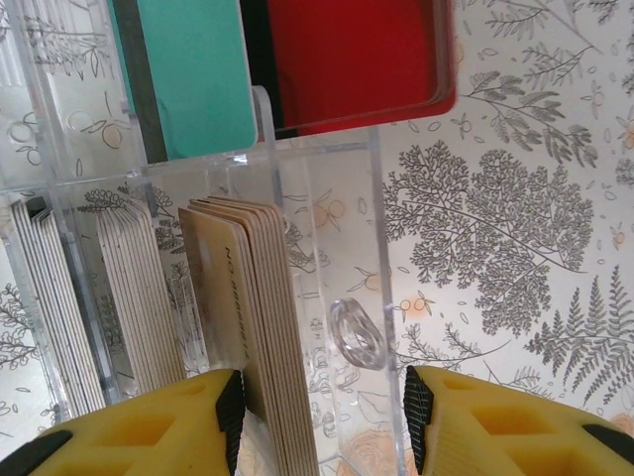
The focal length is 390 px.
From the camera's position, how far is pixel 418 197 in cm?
19.9

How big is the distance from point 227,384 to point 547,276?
0.227m

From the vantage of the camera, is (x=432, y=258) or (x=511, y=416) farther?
(x=432, y=258)

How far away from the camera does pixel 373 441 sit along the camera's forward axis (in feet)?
0.707

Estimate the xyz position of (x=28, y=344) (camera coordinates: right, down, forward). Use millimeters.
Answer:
(-114, 42, 150)

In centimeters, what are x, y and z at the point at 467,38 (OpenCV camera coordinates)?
(7.4, -10.0, 19.3)

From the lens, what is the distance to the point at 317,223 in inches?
7.17

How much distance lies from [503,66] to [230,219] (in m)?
0.190

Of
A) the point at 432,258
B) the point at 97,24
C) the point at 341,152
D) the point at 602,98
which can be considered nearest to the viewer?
the point at 97,24

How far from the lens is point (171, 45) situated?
73mm

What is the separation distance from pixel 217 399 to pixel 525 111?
0.714 feet

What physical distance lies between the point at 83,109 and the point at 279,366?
12.6cm

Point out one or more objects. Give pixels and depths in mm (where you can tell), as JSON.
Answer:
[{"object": "teal card", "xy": [193, 69], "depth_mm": 74}, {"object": "red card", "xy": [357, 59]}, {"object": "clear tray wall", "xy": [381, 248]}]

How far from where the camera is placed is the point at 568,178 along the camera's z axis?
23.2 cm

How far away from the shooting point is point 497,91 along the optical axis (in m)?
0.205

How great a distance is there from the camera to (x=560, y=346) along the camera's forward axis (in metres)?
0.255

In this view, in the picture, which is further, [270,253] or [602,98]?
[602,98]

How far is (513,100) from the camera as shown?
8.23 inches
